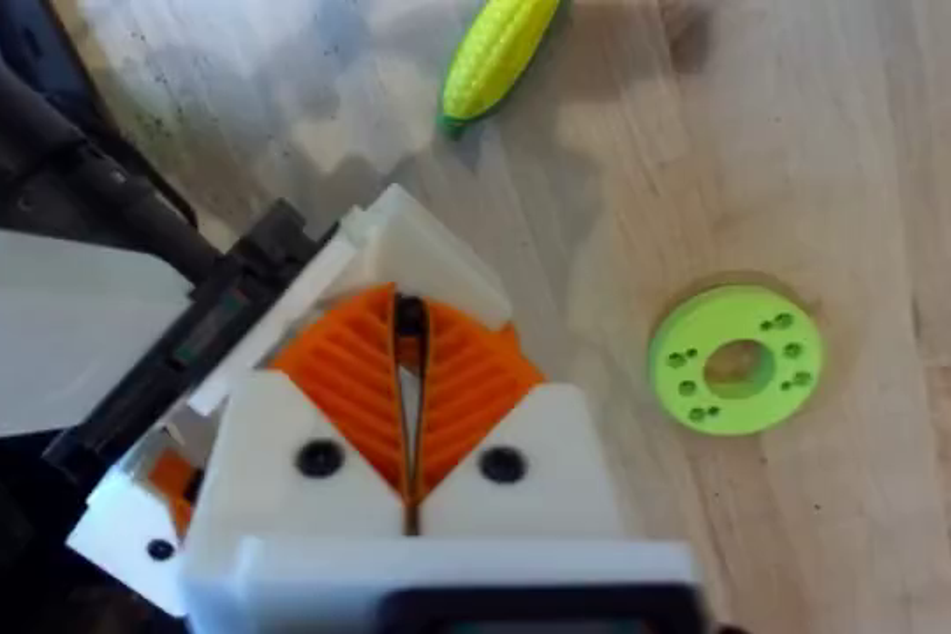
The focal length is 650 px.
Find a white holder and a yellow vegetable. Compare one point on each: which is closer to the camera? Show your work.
White holder: pixel (414, 238), depth ≈ 18.3 cm
Yellow vegetable: pixel (499, 50), depth ≈ 29.8 cm
Compare the depths: 18.3 < 29.8
Closer: white holder
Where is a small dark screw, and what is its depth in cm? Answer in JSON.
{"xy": [409, 317], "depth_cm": 18.5}
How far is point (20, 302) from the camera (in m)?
0.143
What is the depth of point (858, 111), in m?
0.322
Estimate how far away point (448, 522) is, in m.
0.126
